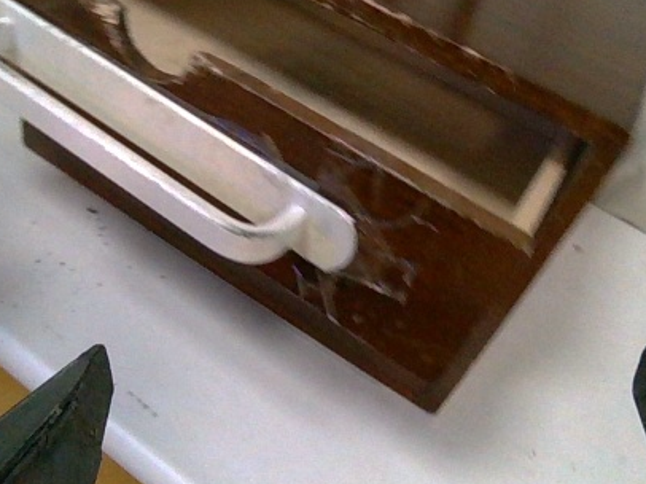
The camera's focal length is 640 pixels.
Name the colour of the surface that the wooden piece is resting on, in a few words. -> White, with dark marks
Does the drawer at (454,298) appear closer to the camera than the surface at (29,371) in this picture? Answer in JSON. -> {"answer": true}
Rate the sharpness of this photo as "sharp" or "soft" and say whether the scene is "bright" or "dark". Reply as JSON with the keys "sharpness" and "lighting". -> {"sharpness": "soft", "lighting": "bright"}
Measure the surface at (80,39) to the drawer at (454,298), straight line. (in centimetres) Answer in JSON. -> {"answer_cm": 19.1}
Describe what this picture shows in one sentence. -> A worn dark brown wooden box or drawer unit with a metal handle on its front sits on a scuffed white surface, with dark gripper fingers at the edges of the view.
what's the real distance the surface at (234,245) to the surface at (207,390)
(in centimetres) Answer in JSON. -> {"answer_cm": 16.5}
